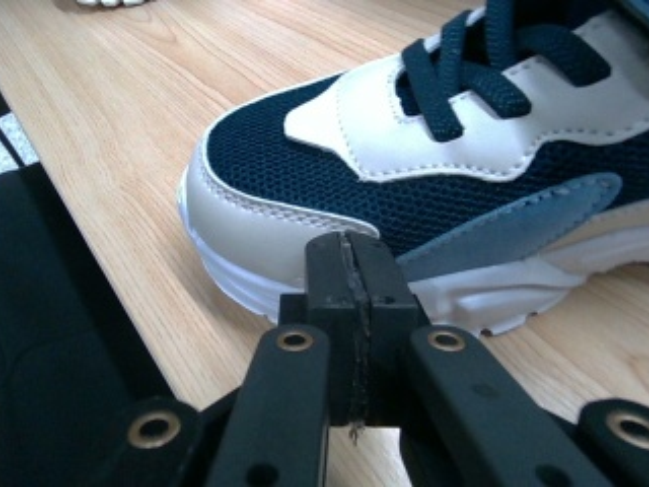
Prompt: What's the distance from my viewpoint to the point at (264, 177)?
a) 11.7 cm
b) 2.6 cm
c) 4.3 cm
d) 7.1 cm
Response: a

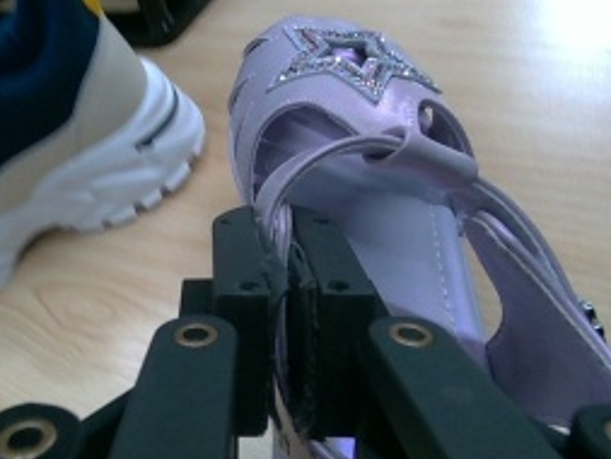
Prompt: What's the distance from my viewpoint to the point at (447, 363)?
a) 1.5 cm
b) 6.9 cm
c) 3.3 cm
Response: b

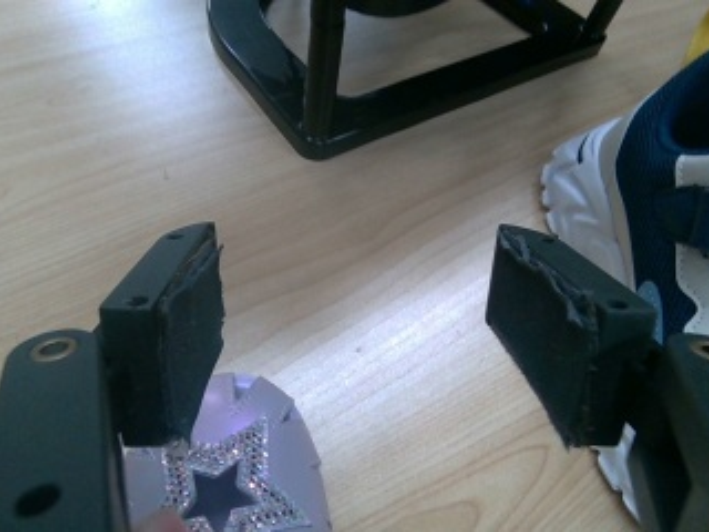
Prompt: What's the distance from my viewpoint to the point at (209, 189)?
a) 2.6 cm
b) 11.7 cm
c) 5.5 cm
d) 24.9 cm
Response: d

